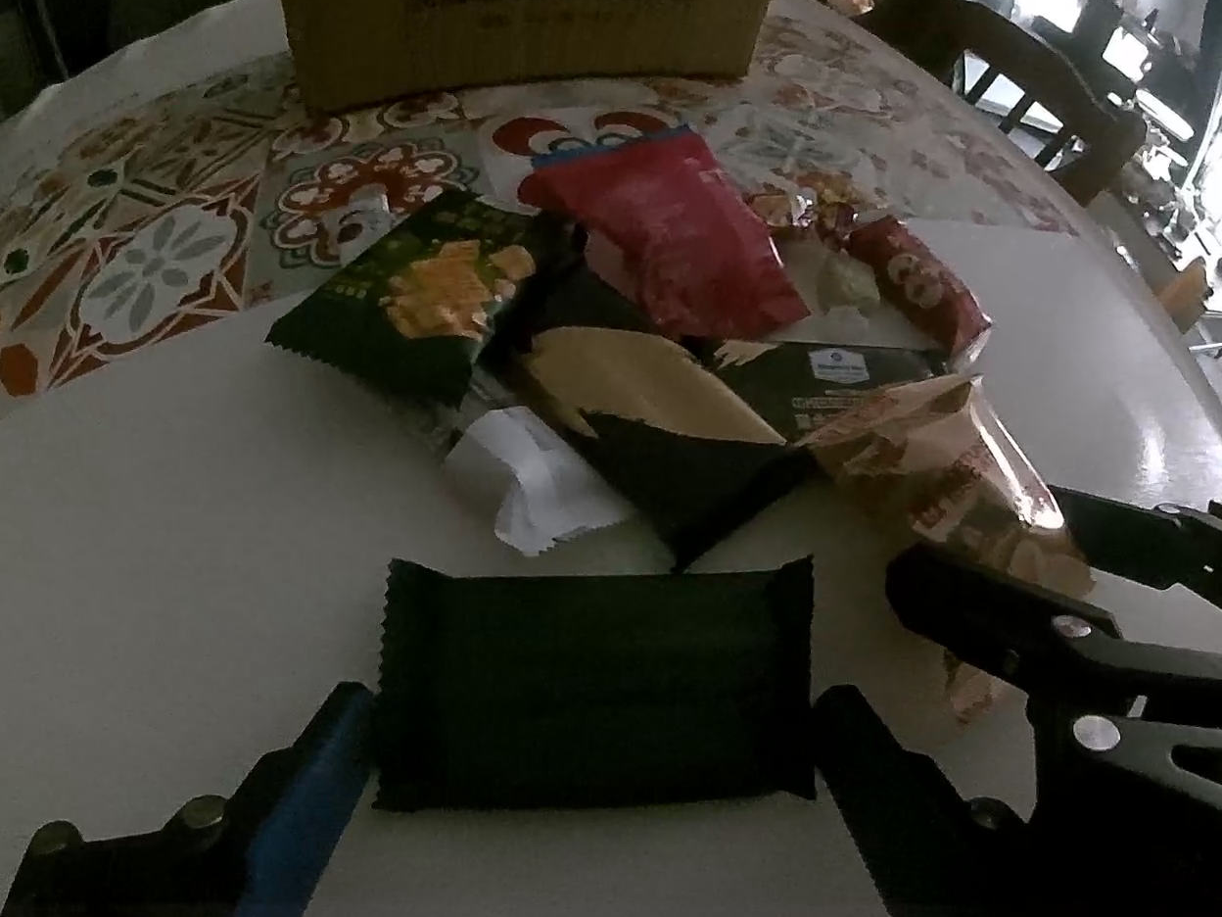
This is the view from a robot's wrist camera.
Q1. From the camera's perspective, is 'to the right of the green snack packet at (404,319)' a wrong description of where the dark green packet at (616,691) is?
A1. no

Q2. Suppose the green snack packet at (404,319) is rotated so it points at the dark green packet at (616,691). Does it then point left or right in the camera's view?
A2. right

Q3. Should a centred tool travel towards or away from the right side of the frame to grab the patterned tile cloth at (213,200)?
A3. away from

